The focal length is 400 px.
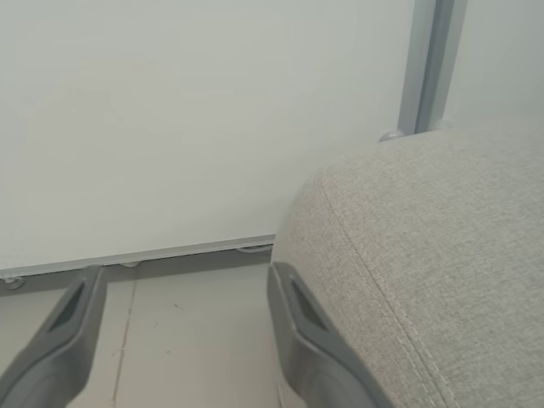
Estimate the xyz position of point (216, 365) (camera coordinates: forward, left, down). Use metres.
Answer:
(0.572, 0.080, 0.241)

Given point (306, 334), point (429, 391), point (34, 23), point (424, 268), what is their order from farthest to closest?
point (34, 23) > point (424, 268) > point (429, 391) > point (306, 334)

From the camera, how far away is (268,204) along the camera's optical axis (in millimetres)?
691

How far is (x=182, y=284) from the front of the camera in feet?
2.379

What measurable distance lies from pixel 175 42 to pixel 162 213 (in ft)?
0.873

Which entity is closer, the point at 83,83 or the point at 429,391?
the point at 429,391

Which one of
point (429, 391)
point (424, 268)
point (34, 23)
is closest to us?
point (429, 391)

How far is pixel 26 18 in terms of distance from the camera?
18.50 inches

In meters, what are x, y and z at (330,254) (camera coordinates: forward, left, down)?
(0.285, -0.039, 0.035)

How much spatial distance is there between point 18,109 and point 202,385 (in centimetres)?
47.7

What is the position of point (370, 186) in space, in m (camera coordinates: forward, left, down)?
(0.313, -0.069, -0.011)

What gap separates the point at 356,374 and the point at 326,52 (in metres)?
0.568

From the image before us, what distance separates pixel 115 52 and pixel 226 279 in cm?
42.8

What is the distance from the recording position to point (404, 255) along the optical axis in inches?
9.67

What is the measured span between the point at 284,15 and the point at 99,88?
0.263 m

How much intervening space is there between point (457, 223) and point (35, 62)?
0.525 m

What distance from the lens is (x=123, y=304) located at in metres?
0.676

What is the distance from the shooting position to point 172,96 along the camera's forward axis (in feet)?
1.854

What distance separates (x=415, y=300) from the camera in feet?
0.718

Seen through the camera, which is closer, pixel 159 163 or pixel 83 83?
pixel 83 83

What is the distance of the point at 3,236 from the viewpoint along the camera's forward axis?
0.606 m

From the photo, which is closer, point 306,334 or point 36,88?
point 306,334

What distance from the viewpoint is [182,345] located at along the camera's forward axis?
60.2 centimetres
